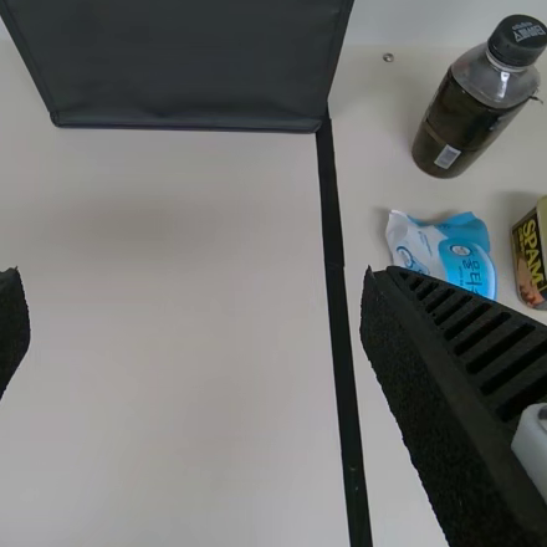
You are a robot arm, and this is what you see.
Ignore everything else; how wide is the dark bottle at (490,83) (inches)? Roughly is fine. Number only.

3

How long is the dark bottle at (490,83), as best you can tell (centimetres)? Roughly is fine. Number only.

16

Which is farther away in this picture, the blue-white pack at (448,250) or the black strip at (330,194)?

black strip

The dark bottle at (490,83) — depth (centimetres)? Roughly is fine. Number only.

40

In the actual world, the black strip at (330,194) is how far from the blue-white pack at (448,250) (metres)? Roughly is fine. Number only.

0.13

